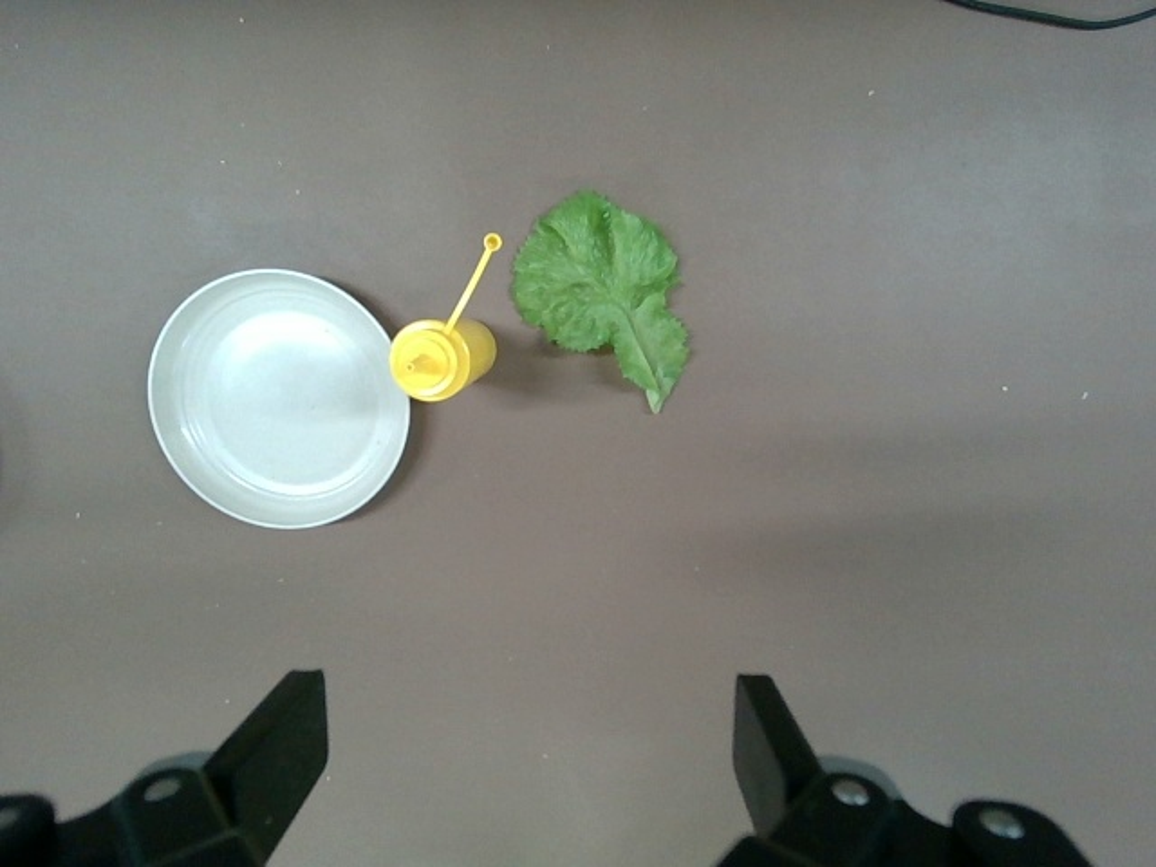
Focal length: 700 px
Operator: Before the grasp: does the leaf fit within a 6 centimetres grip aperture? Reply YES or NO.
Robot: NO.
Operator: Need depth of the yellow squeeze bottle from the camera. Give it in centimeters. Round it. Spell it out.
Robot: Forty centimetres.
